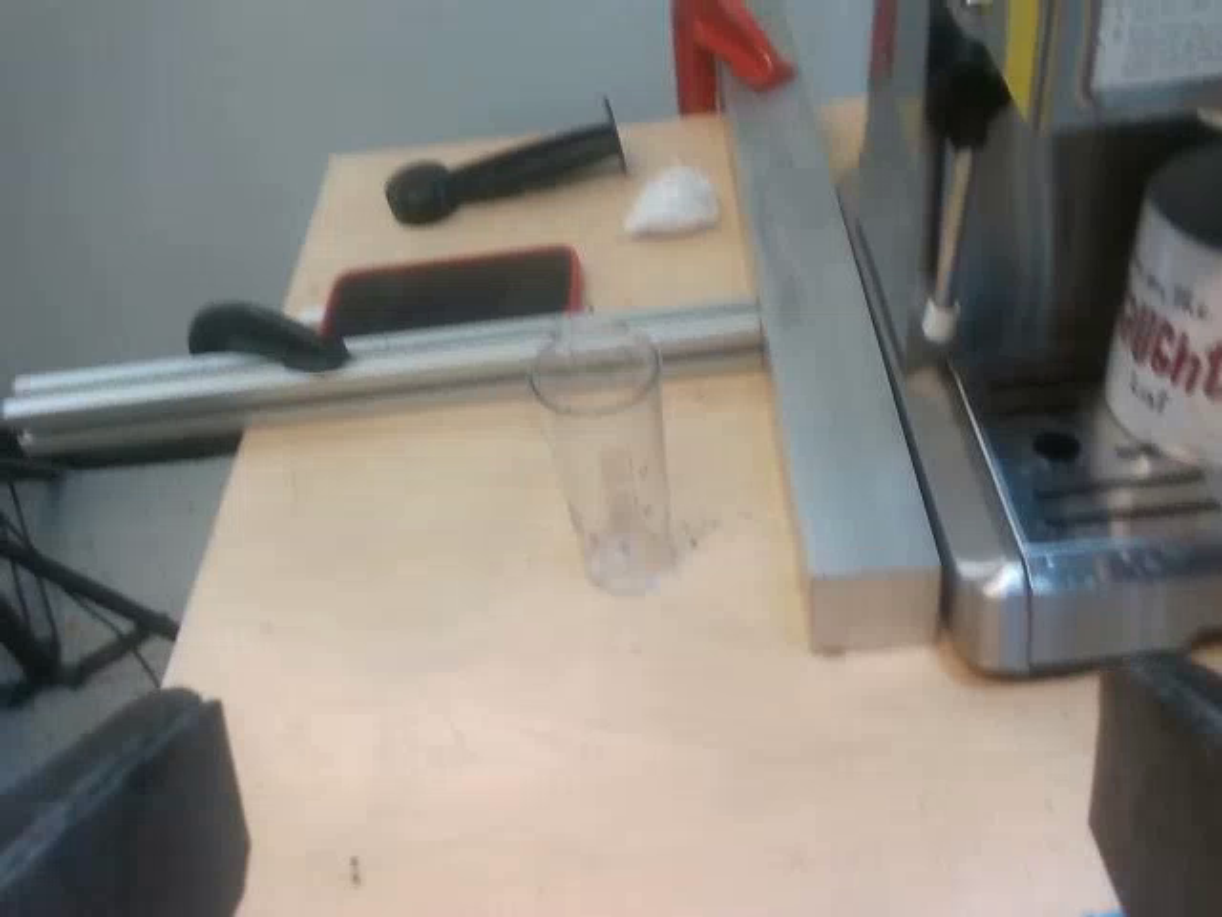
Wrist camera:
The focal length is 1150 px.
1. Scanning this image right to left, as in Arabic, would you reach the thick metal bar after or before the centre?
before
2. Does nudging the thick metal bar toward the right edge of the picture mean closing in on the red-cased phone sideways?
no
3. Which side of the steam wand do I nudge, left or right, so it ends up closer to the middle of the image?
right
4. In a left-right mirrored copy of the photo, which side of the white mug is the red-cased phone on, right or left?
right
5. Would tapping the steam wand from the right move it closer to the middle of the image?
yes
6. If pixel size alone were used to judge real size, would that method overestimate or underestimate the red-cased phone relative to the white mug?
underestimate
